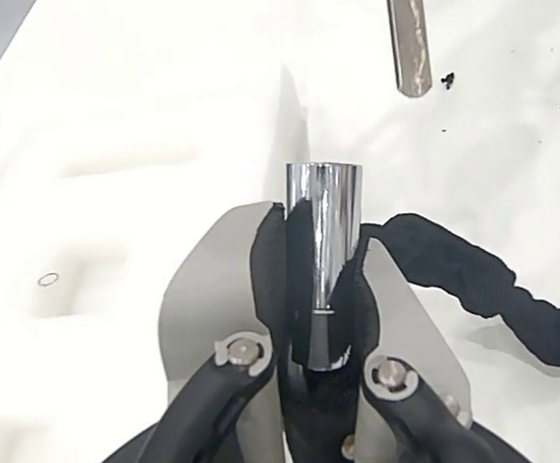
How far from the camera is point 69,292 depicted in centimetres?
26.8

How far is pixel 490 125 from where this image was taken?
0.283m

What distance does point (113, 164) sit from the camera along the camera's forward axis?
1.023 feet

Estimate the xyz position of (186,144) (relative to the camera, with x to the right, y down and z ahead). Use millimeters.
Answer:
(-55, -52, 298)

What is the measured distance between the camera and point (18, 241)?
287 mm

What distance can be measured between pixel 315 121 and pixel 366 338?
251mm

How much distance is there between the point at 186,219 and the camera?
0.839ft

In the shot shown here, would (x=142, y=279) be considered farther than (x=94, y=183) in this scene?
No

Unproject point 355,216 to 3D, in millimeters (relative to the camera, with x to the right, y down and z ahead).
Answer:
(18, -4, 116)

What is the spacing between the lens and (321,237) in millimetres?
114

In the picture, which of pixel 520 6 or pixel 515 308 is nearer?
pixel 515 308

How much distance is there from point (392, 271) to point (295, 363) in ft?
0.100

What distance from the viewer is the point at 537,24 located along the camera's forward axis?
327mm

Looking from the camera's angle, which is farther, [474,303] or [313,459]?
[474,303]

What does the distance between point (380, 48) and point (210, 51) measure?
0.477 feet

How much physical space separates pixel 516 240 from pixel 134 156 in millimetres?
225

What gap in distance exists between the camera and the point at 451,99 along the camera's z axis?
306 mm

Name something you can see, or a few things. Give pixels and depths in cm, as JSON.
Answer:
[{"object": "chrome lock cylinder", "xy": [326, 214], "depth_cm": 11.4}, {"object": "silver key", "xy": [405, 1], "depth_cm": 9.2}]
